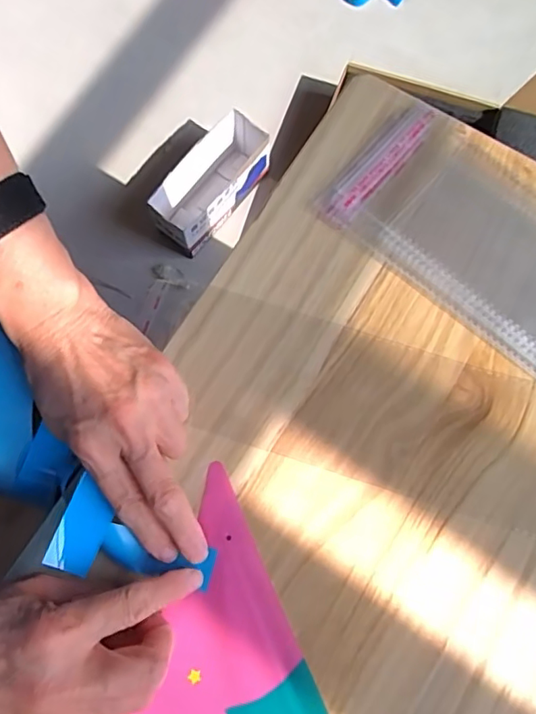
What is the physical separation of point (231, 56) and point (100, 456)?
3.113 ft

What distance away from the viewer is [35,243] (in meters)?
0.275

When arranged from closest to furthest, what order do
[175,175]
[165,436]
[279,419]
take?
1. [165,436]
2. [279,419]
3. [175,175]

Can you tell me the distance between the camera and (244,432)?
0.320 meters

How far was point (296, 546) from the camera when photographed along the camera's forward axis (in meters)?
0.303

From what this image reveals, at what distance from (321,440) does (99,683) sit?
0.168m

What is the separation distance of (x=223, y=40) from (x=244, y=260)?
2.771 ft

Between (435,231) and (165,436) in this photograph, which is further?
(435,231)

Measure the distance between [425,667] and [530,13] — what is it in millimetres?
1121

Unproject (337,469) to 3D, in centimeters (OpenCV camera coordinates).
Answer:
(4.1, 6.7, 31.5)

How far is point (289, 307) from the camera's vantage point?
341 millimetres

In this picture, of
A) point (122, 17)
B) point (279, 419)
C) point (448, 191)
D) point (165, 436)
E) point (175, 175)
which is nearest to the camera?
point (165, 436)

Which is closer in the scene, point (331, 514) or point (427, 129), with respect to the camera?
point (331, 514)

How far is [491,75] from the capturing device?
3.299 feet

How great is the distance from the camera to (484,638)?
0.293 m

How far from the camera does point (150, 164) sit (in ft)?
3.057

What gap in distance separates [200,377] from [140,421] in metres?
0.064

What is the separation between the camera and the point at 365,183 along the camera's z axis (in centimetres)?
36.0

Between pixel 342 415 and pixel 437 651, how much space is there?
13.9 cm

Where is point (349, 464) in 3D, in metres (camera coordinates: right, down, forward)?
(0.048, 0.064, 0.315)

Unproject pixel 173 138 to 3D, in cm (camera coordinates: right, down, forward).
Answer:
(-16.7, -38.4, 94.6)

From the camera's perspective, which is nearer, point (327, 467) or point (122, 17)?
point (327, 467)

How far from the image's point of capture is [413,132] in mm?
366
